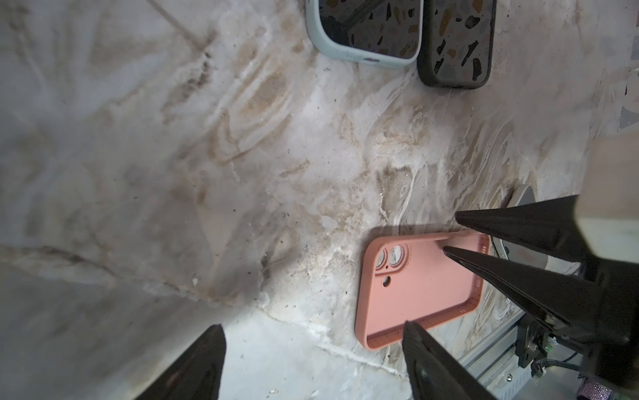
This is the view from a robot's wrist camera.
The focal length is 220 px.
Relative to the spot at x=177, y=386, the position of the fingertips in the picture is higher.
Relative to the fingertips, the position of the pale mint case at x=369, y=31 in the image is higher.
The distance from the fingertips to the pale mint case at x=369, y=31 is 14.5 centimetres.
